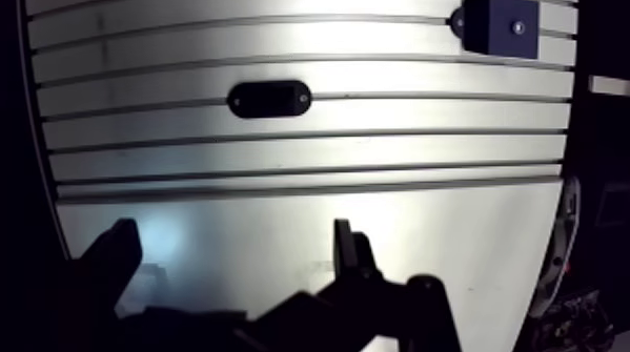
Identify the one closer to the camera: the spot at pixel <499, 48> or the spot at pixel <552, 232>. the spot at pixel <499, 48>
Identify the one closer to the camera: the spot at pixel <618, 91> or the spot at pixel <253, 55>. the spot at pixel <253, 55>
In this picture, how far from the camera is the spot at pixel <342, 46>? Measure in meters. 0.483 m
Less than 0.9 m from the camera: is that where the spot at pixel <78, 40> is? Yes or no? yes
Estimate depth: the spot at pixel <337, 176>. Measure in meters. 0.549 m
